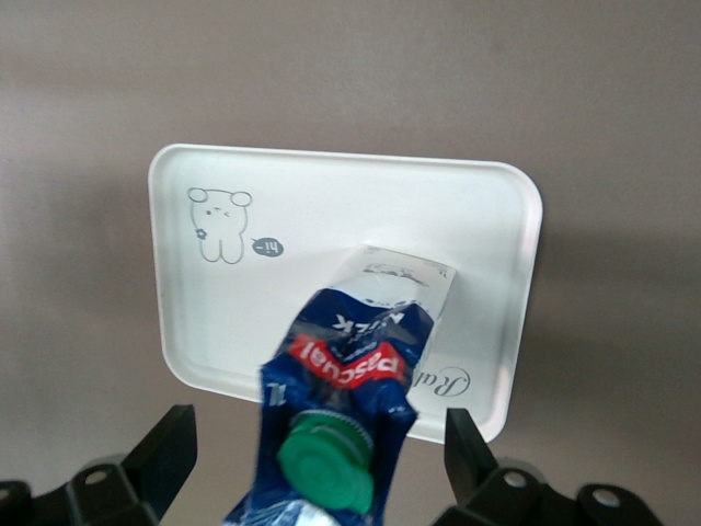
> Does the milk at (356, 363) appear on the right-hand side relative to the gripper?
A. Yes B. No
A. Yes
